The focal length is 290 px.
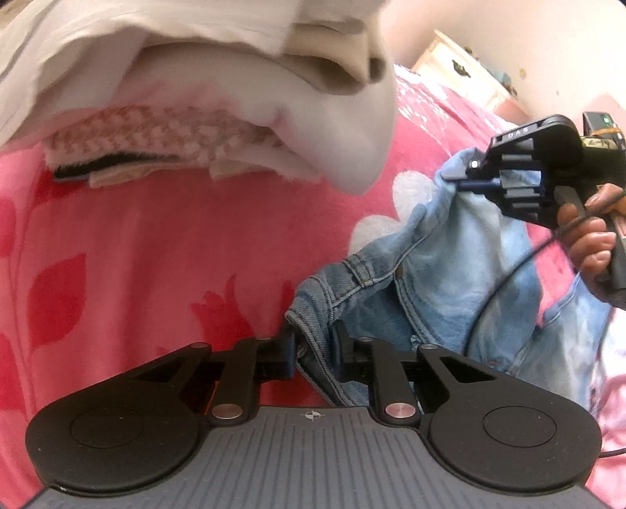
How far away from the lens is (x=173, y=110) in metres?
0.130

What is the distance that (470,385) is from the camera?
0.064 meters

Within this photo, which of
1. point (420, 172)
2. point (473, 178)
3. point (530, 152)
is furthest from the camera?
point (420, 172)

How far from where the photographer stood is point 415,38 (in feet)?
3.949

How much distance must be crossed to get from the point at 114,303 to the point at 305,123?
0.484ft

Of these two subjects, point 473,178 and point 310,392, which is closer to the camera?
point 310,392

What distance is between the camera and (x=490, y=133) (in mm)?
536

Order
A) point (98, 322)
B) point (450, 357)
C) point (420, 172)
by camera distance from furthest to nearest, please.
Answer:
point (420, 172) > point (98, 322) > point (450, 357)

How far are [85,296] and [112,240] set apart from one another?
0.042 meters

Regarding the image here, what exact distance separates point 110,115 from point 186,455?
0.544ft

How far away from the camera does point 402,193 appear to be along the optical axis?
26.6 cm

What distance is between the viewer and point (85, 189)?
161mm

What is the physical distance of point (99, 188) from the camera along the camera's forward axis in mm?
166

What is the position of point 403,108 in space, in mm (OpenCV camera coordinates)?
(120, -202, 352)

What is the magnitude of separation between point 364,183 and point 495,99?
4.048 feet

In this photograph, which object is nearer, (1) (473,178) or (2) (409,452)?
(2) (409,452)

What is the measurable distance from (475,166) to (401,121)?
15.2cm

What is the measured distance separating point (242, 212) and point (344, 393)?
13.7 centimetres

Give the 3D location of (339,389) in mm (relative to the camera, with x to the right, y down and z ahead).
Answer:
(12, 68, 140)

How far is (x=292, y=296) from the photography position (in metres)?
0.191

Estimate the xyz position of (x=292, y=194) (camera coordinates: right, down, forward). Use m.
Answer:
(-0.018, -0.048, 0.223)

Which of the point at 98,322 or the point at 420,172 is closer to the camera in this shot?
the point at 98,322

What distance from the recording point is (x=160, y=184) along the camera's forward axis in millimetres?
186
